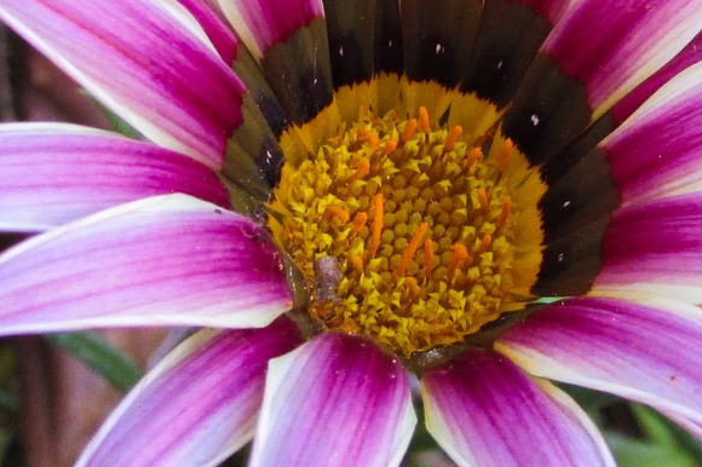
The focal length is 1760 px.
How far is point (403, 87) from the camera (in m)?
0.131
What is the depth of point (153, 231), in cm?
9.5
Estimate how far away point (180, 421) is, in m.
0.093
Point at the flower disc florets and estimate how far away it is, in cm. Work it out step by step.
Position in the image: (406, 220)
Edges: (316, 119), (496, 317)
Size in pixels = √((496 - 316)² + (317 - 119)²) = 268 px
Real size ≈ 1.9 cm
Distance = focal length · real size / size in pixels = 1760 · 1.9 / 268 = 12.5 cm
